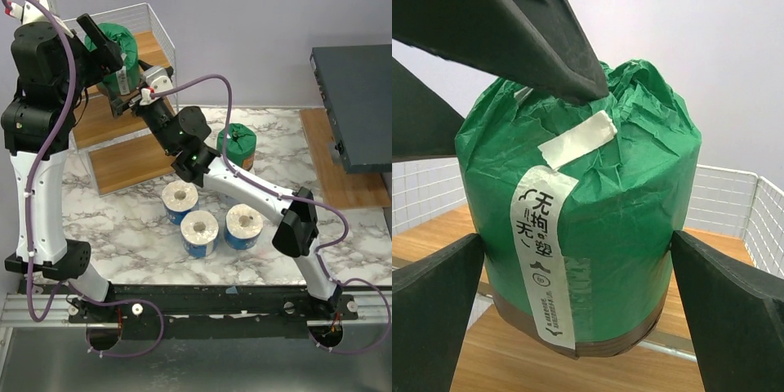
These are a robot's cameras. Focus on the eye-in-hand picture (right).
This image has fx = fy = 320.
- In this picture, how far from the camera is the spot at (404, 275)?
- 9.3 cm
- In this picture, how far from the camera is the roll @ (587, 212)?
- 9.9 cm
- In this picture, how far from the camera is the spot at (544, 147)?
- 10.6 cm
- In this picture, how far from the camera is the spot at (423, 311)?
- 9.4 cm
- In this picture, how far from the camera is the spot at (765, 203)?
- 30.3 cm
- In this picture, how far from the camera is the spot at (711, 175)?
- 34.0 cm
